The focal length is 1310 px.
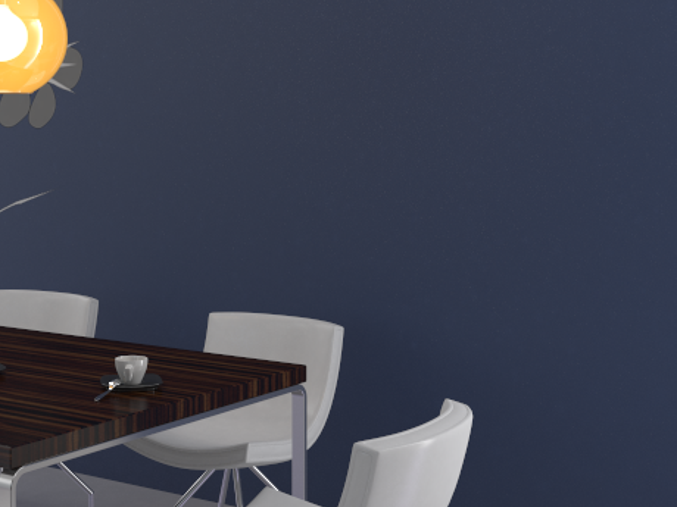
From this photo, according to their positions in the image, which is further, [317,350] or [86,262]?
[86,262]

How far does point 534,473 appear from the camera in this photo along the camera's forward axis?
4.34 meters

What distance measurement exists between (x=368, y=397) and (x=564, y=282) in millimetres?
839

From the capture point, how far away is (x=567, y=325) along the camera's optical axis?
167 inches

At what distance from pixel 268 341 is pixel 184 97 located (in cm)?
112

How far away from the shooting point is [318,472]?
4775 millimetres

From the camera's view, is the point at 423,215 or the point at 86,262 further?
the point at 86,262

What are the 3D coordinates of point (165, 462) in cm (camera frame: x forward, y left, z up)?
(394, 52, -63)

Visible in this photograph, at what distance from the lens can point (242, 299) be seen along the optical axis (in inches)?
192

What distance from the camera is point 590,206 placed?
416cm

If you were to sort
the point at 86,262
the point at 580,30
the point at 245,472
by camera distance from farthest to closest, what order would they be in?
1. the point at 86,262
2. the point at 245,472
3. the point at 580,30

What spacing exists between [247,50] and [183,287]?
95 cm

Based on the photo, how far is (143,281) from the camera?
16.8ft

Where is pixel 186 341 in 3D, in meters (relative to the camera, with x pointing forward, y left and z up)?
(5.04, 0.59, -0.34)

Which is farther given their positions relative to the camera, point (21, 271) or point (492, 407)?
point (21, 271)

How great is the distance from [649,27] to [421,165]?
2.89 feet

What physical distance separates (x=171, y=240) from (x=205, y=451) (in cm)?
135

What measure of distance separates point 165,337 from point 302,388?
1.61m

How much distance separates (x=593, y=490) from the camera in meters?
4.24

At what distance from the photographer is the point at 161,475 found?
5.16m

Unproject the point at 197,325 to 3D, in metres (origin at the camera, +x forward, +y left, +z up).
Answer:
(5.01, 0.54, -0.28)

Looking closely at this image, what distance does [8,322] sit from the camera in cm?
493

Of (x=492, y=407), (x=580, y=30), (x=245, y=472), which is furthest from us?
(x=245, y=472)
